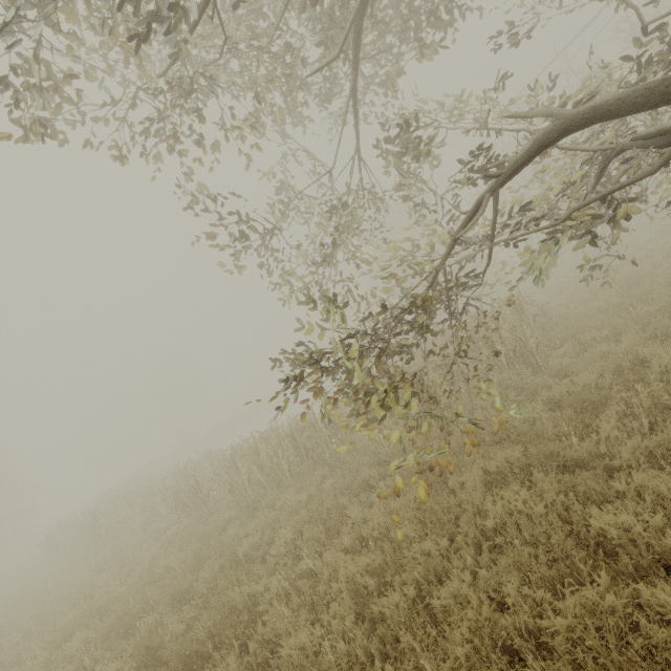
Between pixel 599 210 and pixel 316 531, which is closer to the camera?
pixel 316 531

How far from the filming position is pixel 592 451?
457 centimetres

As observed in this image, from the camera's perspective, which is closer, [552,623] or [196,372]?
[552,623]

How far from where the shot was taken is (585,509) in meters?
3.95

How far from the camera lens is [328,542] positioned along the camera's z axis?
5.87m

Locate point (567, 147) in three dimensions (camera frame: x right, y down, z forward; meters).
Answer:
(3.21, -2.61, 4.64)

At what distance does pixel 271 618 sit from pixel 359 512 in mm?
2256

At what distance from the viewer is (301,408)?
31188mm

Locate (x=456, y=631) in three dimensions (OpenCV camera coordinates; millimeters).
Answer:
(1077, 2635, 2984)

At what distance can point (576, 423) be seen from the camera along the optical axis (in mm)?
5297

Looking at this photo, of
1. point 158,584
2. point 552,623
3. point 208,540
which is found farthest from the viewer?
point 208,540

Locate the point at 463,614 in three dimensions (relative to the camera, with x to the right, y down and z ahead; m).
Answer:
(1.21, 2.62, 3.15)

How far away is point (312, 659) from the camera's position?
3887 mm

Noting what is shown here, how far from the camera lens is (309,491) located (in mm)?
8703

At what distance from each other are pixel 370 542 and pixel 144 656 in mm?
4076

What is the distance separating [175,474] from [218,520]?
7.65 meters

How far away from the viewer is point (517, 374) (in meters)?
8.05

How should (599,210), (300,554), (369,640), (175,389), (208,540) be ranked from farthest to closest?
(175,389)
(208,540)
(599,210)
(300,554)
(369,640)

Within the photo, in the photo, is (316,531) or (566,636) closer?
(566,636)

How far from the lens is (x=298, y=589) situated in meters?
5.48

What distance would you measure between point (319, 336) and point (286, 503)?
195 inches
